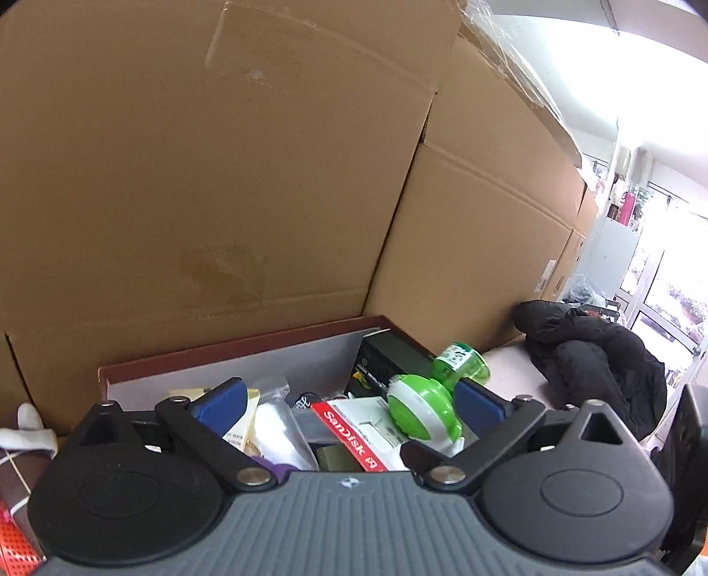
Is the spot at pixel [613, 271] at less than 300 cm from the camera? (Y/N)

Y

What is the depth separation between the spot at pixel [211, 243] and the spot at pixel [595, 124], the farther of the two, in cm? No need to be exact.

163

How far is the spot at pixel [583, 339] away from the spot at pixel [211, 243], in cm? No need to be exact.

62

